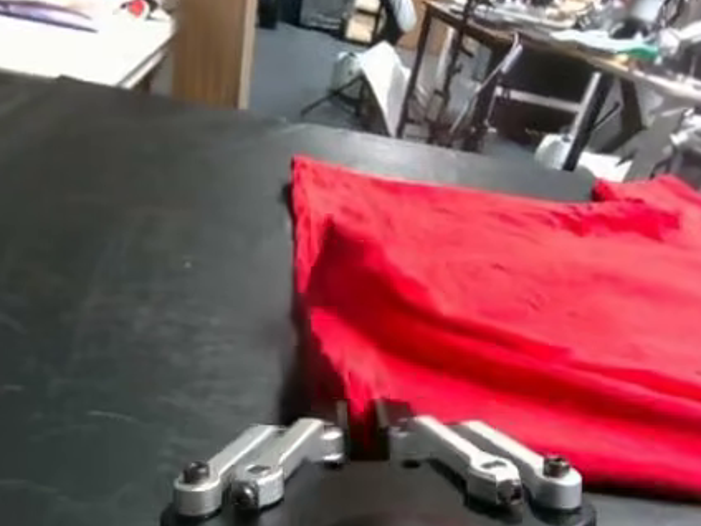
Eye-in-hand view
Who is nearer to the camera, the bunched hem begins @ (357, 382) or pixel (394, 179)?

The bunched hem begins @ (357, 382).

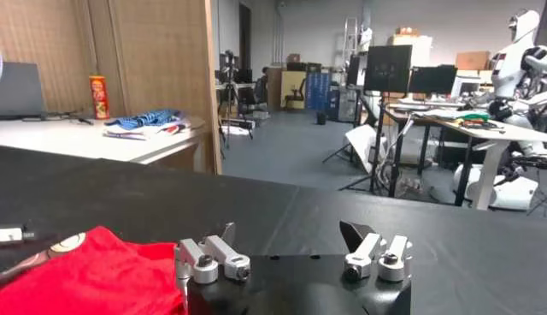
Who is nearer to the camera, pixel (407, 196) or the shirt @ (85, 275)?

The shirt @ (85, 275).

